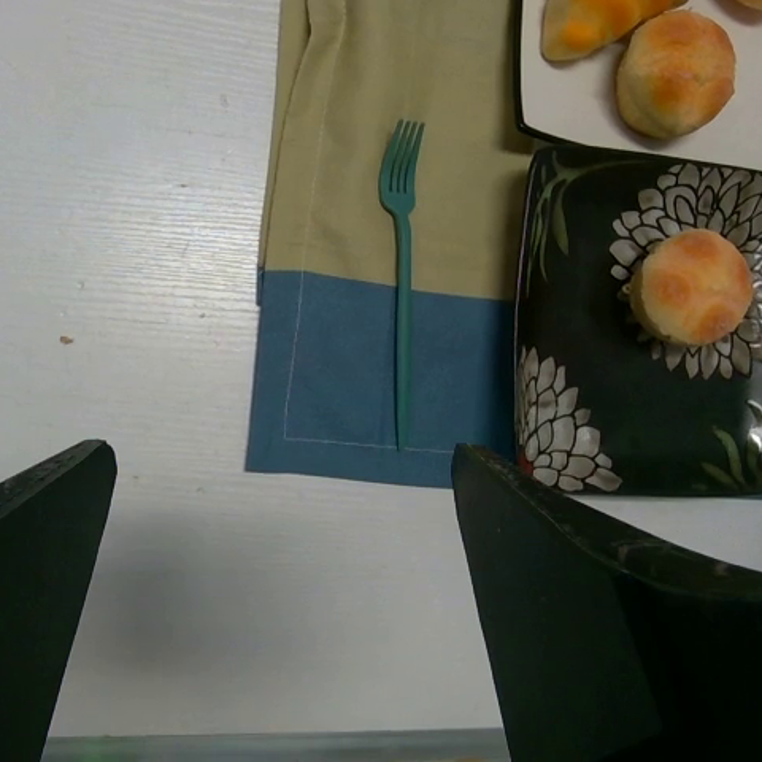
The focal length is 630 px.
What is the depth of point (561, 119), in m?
0.349
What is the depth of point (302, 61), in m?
0.336
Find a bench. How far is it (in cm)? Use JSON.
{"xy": [46, 240], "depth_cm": 31.9}
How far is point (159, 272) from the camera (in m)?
0.328
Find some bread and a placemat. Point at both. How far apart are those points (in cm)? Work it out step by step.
Bread: pixel (688, 286), depth ~ 33.6 cm
Placemat: pixel (346, 383), depth ~ 34.5 cm
Difference in the image plane ~ 19.3 cm
Depth difference = 34.5 - 33.6 = 0.9 cm
Straight-line distance = sqrt(difference in the image plane**2 + depth difference**2) = sqrt(19.3**2 + 0.9**2) = 19.3 cm
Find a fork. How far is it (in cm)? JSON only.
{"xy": [404, 286], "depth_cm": 34.7}
